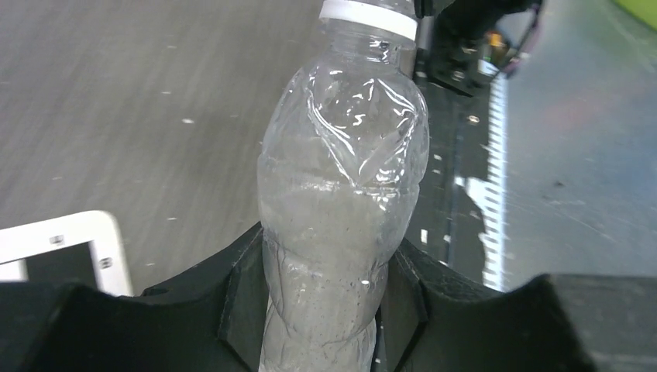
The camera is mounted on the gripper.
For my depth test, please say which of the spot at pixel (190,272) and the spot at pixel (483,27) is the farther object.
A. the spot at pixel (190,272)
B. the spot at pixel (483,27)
B.
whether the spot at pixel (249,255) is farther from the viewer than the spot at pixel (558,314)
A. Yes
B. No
A.
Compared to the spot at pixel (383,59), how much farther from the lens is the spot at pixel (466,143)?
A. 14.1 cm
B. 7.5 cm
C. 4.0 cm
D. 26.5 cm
D.
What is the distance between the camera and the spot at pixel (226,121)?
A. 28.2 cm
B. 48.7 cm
A.
